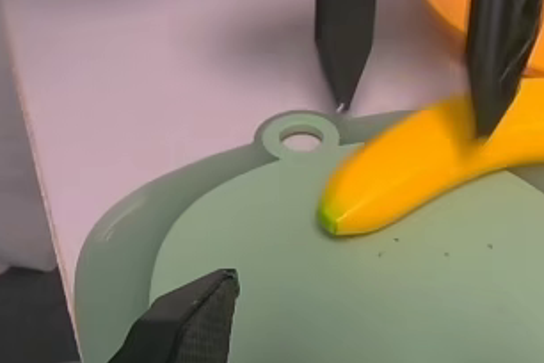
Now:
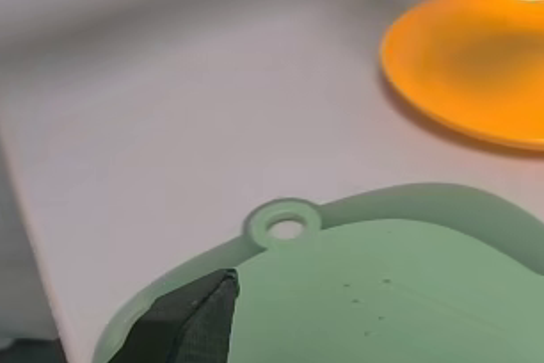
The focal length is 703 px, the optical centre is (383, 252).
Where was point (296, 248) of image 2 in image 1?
[311, 162]
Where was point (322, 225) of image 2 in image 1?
[341, 140]
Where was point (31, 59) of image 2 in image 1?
out of view
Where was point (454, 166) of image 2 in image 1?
hidden
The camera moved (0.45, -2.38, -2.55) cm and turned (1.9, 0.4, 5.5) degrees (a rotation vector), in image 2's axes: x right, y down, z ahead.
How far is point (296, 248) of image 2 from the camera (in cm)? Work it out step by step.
Same point in image 1: (311, 162)
Lens distortion: small
With the camera's turn undone = (311, 162) rotated by (-1.9, -0.4, -5.5) degrees = (299, 193)
Parallax in y = 193 - 248 = -55 px
Pixels from centre = 193 - 252 = -59 px
Depth = (focal length · move down - pixels from centre · move ahead) / parallax = (703 · (-2.38) - (-59) · (-2.55)) / (-55) = (-1673.14 - 150.45) / (-55) = -1823.59 / (-55) = 33.2 cm
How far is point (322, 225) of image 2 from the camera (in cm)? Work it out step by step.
Same point in image 1: (341, 140)
Lens distortion: small
With the camera's turn undone = (341, 140) rotated by (-1.9, -0.4, -5.5) degrees = (327, 168)
Parallax in y = 168 - 225 = -57 px
Pixels from centre = 168 - 252 = -84 px
Depth = (focal length · move down - pixels from centre · move ahead) / parallax = (703 · (-2.38) - (-84) · (-2.55)) / (-57) = (-1673.14 - 214.2) / (-57) = -1887.34 / (-57) = 33.1 cm
